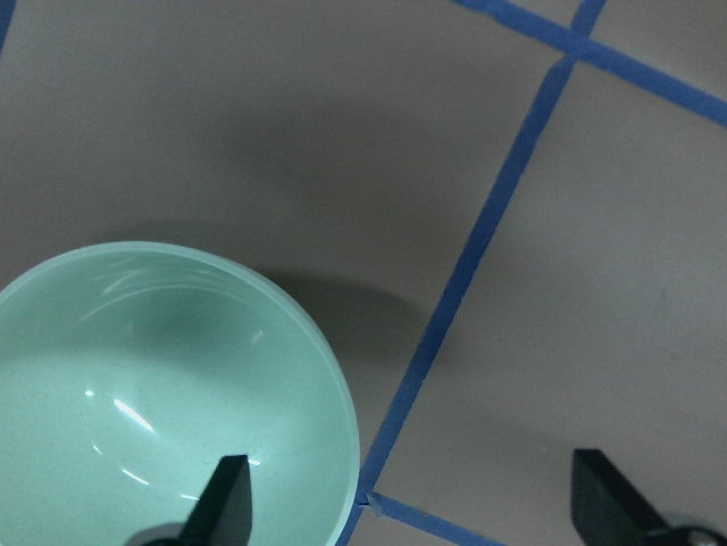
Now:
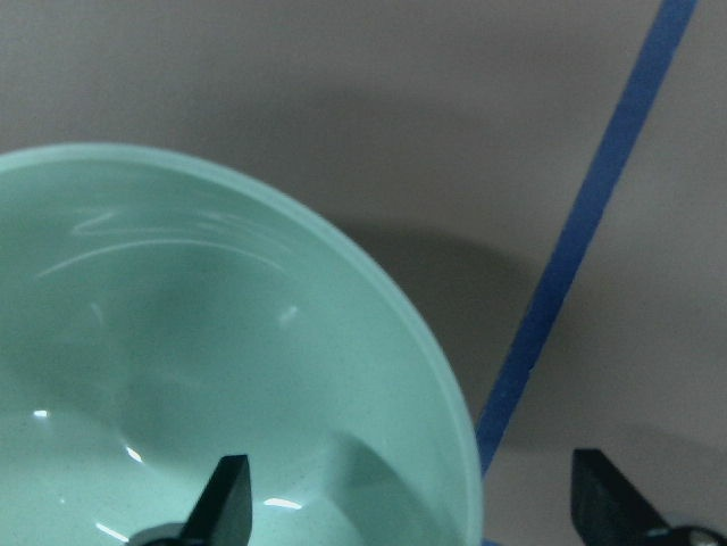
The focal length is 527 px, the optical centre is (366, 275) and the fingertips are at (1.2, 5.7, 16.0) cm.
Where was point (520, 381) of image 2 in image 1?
[416, 387]
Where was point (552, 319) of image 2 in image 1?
[438, 345]
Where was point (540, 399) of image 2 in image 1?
[429, 400]
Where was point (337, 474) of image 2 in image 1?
[285, 446]
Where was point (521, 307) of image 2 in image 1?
[418, 337]
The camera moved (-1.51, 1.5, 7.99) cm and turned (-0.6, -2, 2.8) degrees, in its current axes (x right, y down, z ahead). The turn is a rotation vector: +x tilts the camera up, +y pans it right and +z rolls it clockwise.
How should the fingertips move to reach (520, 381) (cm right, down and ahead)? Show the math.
Same point in image 1: (416, 387)
Lens distortion: small
Without the rotation = (416, 387) rotated by (0.6, 2, -2.8) degrees = (440, 379)
Parallax in x = 440 - 520 = -80 px
Pixels from centre = 440 - 366 = 74 px
Depth = (focal length × move right - pixels from centre × move ahead) / parallax = (527 × (-1.51) - 74 × 7.99) / (-80) = (-795.77 - 591.26) / (-80) = -1387.03 / (-80) = 17.3 cm
Right of the camera = (x - centre x) × depth / focal length = (520 - 366) × 17.3 / 527 = 5.1 cm
Down from the camera = (y - centre y) × depth / focal length = (381 - 275) × 17.3 / 527 = 3.5 cm
Offset = (right, down, depth) - fingertips = (5.1, 3.5, 17.3) - (1.2, 5.7, 16.0) = (3.9, -2.2, 1.3) cm
Between the fingers? no
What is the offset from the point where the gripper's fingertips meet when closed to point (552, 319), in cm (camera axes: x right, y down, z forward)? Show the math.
Same point in image 1: (438, 345)
Lens distortion: small
Without the rotation = (438, 345) rotated by (0.6, 2, -2.8) degrees = (460, 336)
Parallax in x = 460 - 552 = -92 px
Pixels from centre = 460 - 366 = 94 px
Depth = (focal length × move right - pixels from centre × move ahead) / parallax = (527 × (-1.51) - 94 × 7.99) / (-92) = (-795.77 - 751.06) / (-92) = -1546.83 / (-92) = 16.8 cm
Right of the camera = (x - centre x) × depth / focal length = (552 - 366) × 16.8 / 527 = 5.9 cm
Down from the camera = (y - centre y) × depth / focal length = (319 - 275) × 16.8 / 527 = 1.4 cm
Offset = (right, down, depth) - fingertips = (5.9, 1.4, 16.8) - (1.2, 5.7, 16.0) = (4.7, -4.3, 0.8) cm
Between the fingers? no
